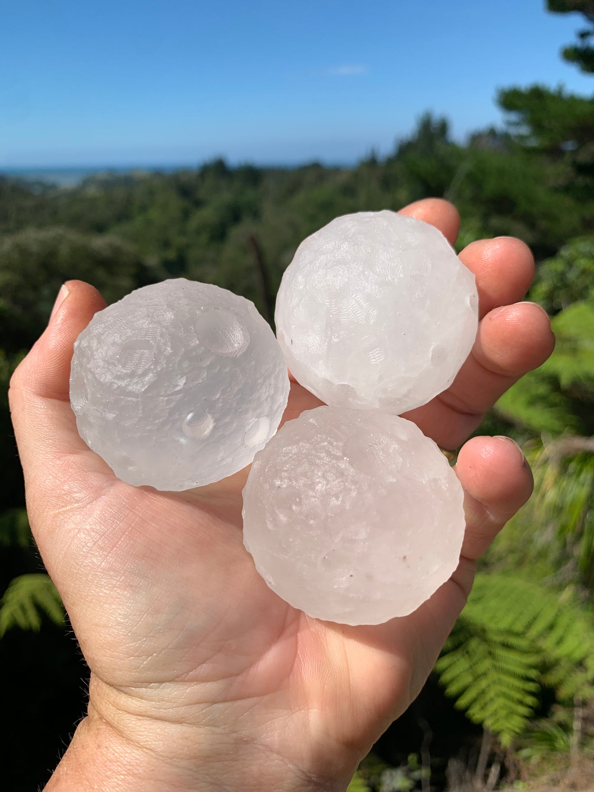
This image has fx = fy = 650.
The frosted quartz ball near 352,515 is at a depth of thirteen centimetres.
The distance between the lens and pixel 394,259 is fifteen centimetres.
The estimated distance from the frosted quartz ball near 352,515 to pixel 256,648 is four centimetres.
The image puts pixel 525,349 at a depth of sixteen centimetres.
